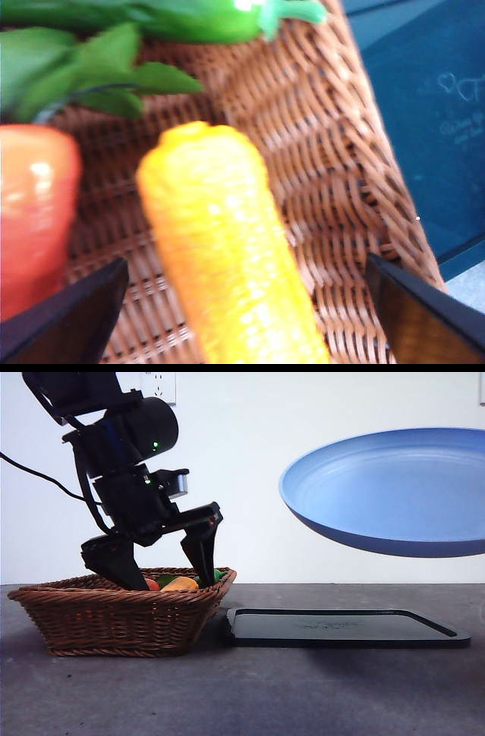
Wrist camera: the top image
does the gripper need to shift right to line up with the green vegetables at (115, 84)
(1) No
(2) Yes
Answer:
1
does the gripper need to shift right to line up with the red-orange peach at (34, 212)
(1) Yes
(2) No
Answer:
2
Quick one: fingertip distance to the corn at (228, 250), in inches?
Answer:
0.6in.
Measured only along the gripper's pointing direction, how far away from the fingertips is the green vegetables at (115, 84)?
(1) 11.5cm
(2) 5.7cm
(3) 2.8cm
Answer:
3
